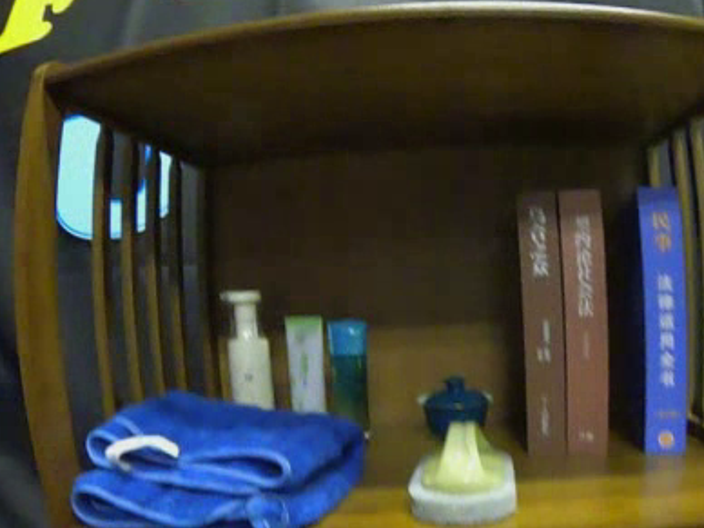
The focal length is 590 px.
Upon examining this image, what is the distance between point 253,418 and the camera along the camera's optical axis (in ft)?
1.485

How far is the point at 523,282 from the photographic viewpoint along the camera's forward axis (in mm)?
507

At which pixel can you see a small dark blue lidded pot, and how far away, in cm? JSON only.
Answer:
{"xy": [456, 405], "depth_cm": 53.6}

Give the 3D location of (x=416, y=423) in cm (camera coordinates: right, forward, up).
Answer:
(7.1, 64.2, -20.5)

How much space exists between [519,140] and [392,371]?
33.8cm

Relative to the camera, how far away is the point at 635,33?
0.356 m

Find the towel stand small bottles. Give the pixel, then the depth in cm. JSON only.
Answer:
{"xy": [294, 361], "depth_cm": 59.8}

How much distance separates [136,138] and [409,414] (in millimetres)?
458

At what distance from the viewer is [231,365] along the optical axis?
586 mm

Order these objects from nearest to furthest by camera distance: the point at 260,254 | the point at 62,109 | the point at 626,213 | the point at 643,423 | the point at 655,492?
1. the point at 655,492
2. the point at 62,109
3. the point at 643,423
4. the point at 626,213
5. the point at 260,254

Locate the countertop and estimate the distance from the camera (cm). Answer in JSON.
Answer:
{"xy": [619, 498], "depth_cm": 34.8}

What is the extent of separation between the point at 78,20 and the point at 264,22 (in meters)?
1.108

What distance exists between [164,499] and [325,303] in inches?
14.82

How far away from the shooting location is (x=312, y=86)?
48.1 cm

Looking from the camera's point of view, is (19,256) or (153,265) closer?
(19,256)

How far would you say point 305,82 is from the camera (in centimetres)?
47.1

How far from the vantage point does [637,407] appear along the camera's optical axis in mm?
478

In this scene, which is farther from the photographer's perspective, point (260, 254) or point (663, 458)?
point (260, 254)

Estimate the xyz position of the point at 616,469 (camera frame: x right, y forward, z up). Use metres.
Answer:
(0.212, 0.416, -0.184)

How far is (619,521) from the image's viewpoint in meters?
0.305

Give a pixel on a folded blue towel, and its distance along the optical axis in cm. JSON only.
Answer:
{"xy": [218, 469], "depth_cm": 36.4}
